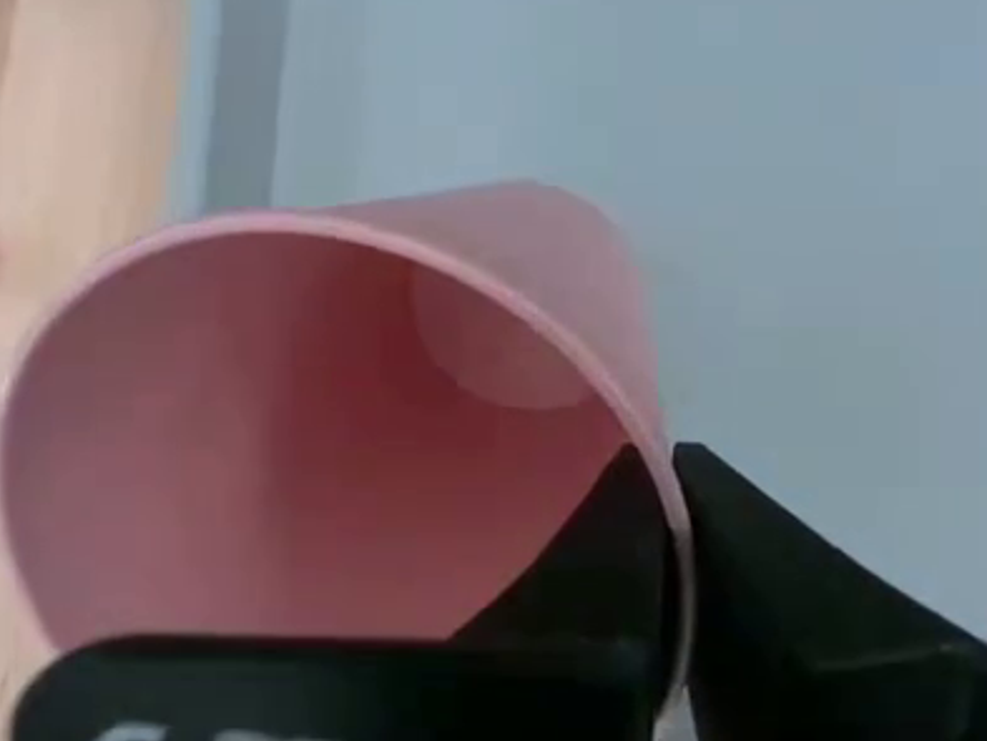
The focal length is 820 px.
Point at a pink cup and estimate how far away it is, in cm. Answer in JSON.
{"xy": [335, 388], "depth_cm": 15.8}
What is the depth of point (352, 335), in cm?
16.3
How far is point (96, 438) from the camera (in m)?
0.11
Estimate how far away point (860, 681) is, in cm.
4.9
